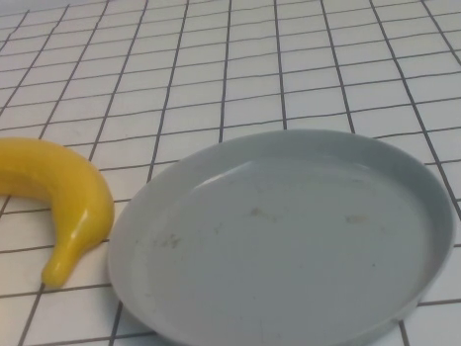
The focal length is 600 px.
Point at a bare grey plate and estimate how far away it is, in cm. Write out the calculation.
Location: (282, 248)
Endpoints: (108, 247), (452, 247)
Size in pixels = 452 - 108 = 344 px
Real size ≈ 18.4 cm
Depth = focal length × real size / size in pixels = 600 × 18.4 / 344 = 32.1 cm
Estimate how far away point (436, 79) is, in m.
0.47
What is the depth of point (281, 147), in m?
0.40
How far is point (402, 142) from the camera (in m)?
0.41
